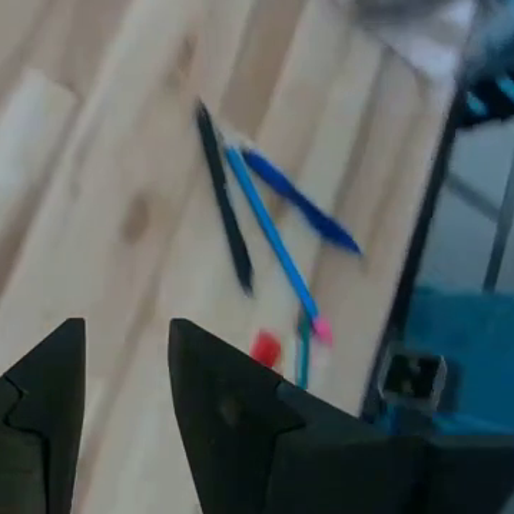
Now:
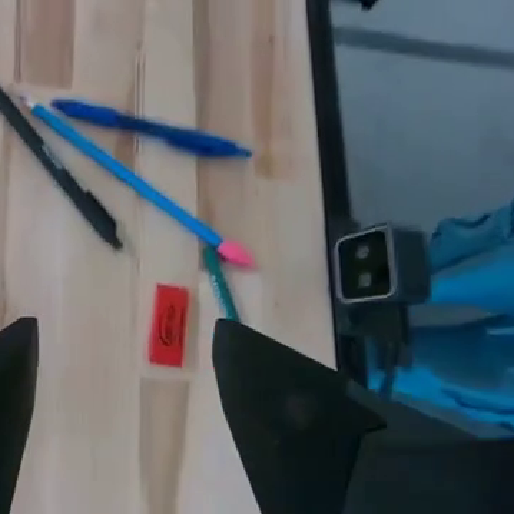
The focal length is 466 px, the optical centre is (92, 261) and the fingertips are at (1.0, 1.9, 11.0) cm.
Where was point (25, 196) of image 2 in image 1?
[195, 220]
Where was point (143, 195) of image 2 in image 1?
[277, 253]
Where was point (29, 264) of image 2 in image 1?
[180, 278]
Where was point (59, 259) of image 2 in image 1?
[202, 282]
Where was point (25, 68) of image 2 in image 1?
[228, 106]
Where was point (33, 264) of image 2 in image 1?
[183, 279]
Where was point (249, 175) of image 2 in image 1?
[352, 266]
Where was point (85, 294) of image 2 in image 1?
[210, 317]
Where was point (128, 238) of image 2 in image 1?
[256, 284]
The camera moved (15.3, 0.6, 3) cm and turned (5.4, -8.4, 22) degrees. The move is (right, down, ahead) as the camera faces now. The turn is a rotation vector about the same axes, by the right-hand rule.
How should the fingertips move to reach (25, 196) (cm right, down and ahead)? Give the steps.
Same point in image 1: (195, 220)
Lens distortion: small
Without the rotation = (195, 220) rotated by (-5.4, 8.4, -22) degrees = (251, 212)
Parallax in x = 251 - 25 = 226 px
Pixels from centre = 251 - 92 = 159 px
Depth = (focal length · move right - pixels from centre · move ahead) / parallax = (466 · 15.3 - 159 · 3) / 226 = (7129.8 - 477) / 226 = 6652.8 / 226 = 29.4 cm
Right of the camera = (x - centre x) · depth / focal length = (25 - 92) · 29.4 / 466 = -4.2 cm
Down from the camera = (y - centre y) · depth / focal length = (196 - 261) · 29.4 / 466 = -4.1 cm
From the fingertips = (right, down, depth) - fingertips = (-4.2, -4.1, 29.4) - (1.0, 1.9, 11.0) = (-5.2, -6.0, 18.4) cm
Between the fingers? no
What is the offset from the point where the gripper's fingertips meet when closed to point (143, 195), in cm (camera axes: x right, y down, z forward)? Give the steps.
Same point in image 1: (277, 253)
Lens distortion: small
Without the rotation = (277, 253) rotated by (-5.4, 8.4, -22) degrees = (349, 210)
Parallax in x = 349 - 143 = 206 px
Pixels from centre = 349 - 92 = 257 px
Depth = (focal length · move right - pixels from centre · move ahead) / parallax = (466 · 15.3 - 257 · 3) / 206 = (7129.8 - 771) / 206 = 6358.8 / 206 = 30.9 cm
Right of the camera = (x - centre x) · depth / focal length = (143 - 92) · 30.9 / 466 = 3.4 cm
Down from the camera = (y - centre y) · depth / focal length = (195 - 261) · 30.9 / 466 = -4.4 cm
From the fingertips = (right, down, depth) - fingertips = (3.4, -4.4, 30.9) - (1.0, 1.9, 11.0) = (2.4, -6.3, 19.9) cm
Between the fingers? no
